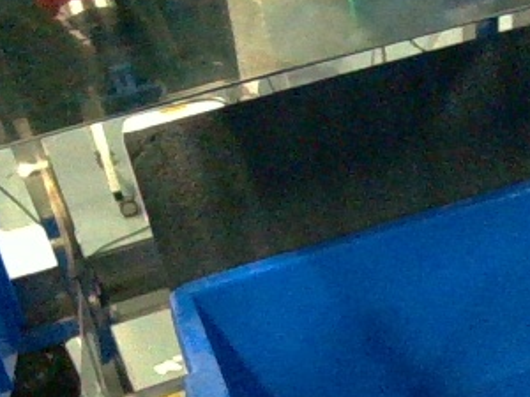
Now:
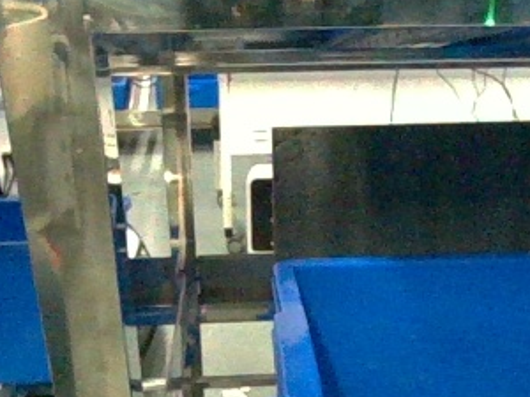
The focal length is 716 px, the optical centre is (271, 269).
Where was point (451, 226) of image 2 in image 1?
[356, 197]
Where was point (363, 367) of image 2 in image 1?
[297, 374]
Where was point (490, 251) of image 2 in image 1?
[404, 212]
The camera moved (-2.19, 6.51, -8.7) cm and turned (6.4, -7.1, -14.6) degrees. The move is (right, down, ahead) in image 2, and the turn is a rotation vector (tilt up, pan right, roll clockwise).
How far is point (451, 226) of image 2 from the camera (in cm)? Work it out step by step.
Same point in image 1: (356, 197)
Lens distortion: small
Corrected for the turn = (356, 197) rotated by (-6.4, 7.1, 14.6) degrees = (452, 311)
Parallax in y = 311 - 226 = 85 px
Pixels from centre = 311 - 269 = 42 px
Depth = (focal length · move down - pixels from centre · move ahead) / parallax = (716 · 6.51 - 42 · (-8.7)) / 85 = (4661.16 - (-365.4)) / 85 = 5026.56 / 85 = 59.1 cm
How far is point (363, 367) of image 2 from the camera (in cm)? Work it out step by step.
Same point in image 1: (297, 374)
Lens distortion: small
Corrected for the turn = (297, 374) rotated by (-6.4, 7.1, 14.6) degrees = (349, 473)
Parallax in y = 473 - 367 = 106 px
Pixels from centre = 473 - 269 = 204 px
Depth = (focal length · move down - pixels from centre · move ahead) / parallax = (716 · 6.51 - 204 · (-8.7)) / 106 = (4661.16 - (-1774.8)) / 106 = 6435.96 / 106 = 60.7 cm
